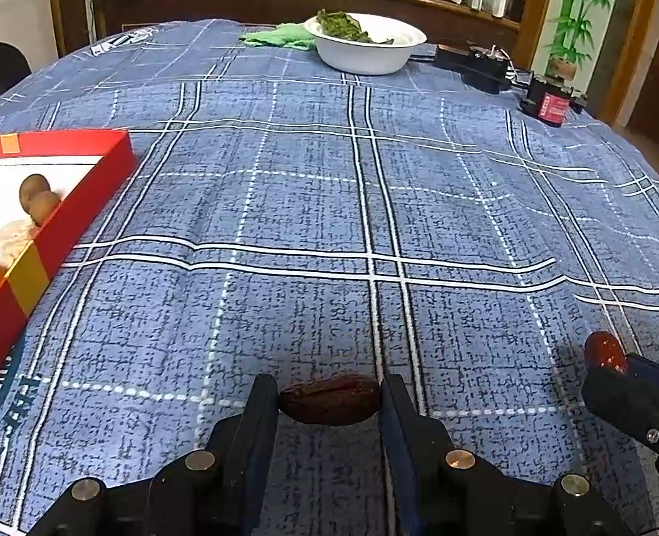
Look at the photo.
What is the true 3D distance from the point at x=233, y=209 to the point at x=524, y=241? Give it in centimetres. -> 17.9 cm.
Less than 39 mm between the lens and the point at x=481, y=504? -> No.
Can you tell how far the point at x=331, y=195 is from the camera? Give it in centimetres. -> 23.7 cm.
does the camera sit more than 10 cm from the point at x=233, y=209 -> Yes.
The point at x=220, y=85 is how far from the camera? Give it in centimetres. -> 31.9 cm.
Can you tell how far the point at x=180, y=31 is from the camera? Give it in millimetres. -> 514 mm.
